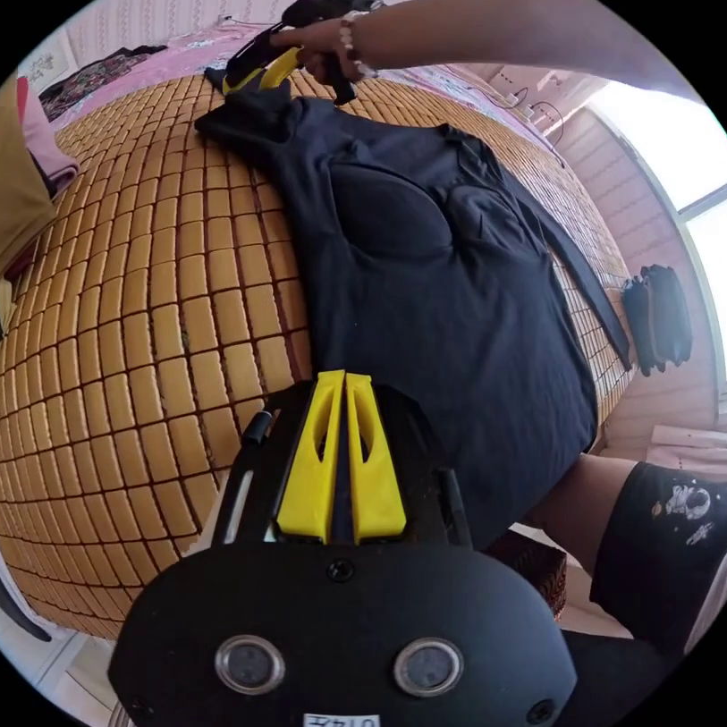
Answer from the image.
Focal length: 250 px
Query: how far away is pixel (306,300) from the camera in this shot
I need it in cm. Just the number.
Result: 21.1
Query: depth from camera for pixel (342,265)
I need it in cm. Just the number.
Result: 21.8
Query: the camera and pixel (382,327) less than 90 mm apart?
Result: nope
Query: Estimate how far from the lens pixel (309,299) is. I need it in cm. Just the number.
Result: 20.7
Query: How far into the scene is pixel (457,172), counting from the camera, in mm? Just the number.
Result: 334
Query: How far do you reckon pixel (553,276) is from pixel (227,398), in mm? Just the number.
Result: 489
